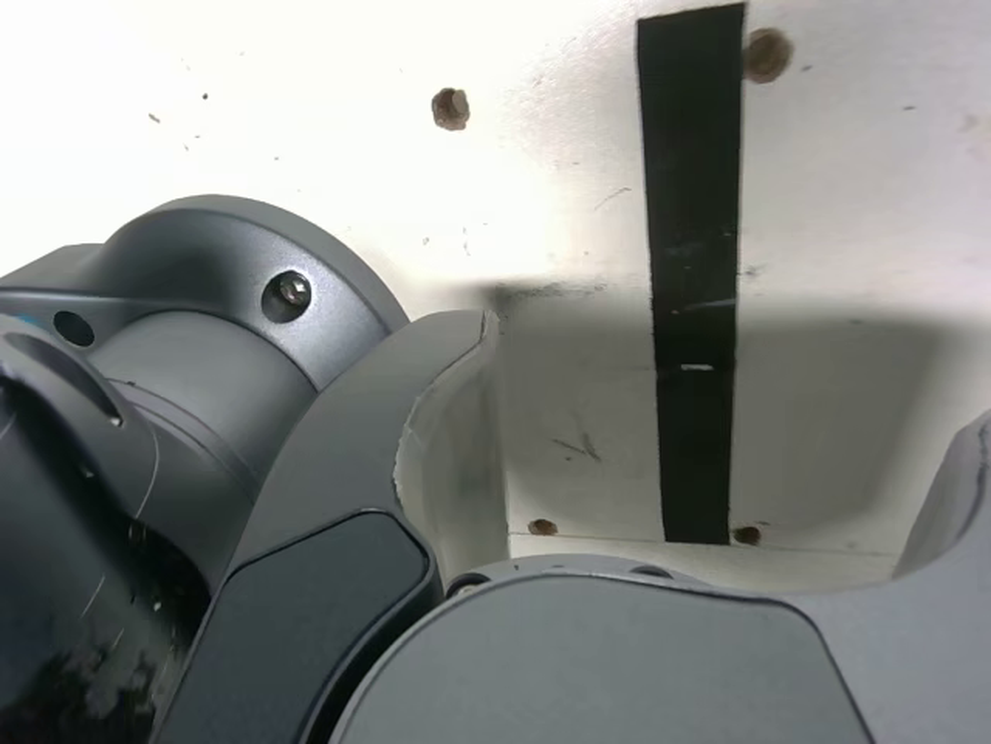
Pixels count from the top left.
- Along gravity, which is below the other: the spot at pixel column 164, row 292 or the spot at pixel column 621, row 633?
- the spot at pixel column 164, row 292
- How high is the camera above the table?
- 137 mm
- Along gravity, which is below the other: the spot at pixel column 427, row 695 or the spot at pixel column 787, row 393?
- the spot at pixel column 787, row 393
